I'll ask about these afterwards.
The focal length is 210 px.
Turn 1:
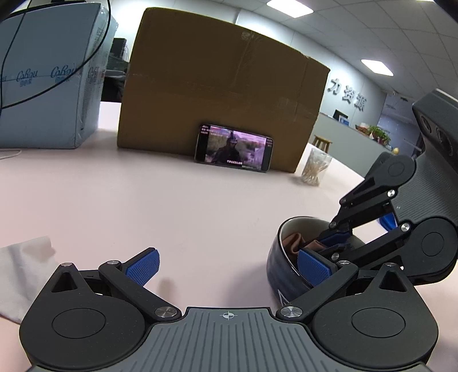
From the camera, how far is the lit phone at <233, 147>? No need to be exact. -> Approximately 423 mm.
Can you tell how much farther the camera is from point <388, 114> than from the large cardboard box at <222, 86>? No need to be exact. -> Approximately 4060 mm.
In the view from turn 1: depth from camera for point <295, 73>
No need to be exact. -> Approximately 390 mm.
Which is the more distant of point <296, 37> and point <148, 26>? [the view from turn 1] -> Point <296, 37>.
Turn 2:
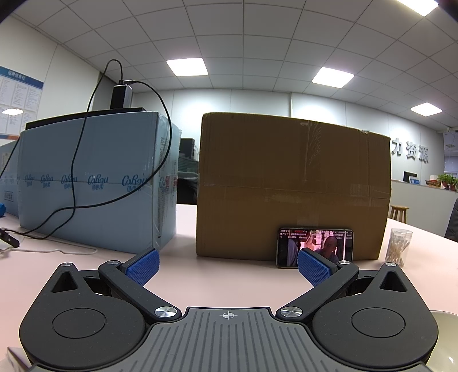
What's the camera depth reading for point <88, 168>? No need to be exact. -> Approximately 368 mm.
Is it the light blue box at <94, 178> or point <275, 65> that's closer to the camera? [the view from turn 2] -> The light blue box at <94, 178>.
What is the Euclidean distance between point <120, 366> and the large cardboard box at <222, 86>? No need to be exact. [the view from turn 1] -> Approximately 420 mm.
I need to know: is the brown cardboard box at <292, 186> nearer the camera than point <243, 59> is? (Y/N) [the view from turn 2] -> Y.
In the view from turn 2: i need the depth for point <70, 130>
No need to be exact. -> Approximately 357 mm.
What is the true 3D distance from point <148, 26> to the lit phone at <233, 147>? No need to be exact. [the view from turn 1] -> Approximately 296 mm.
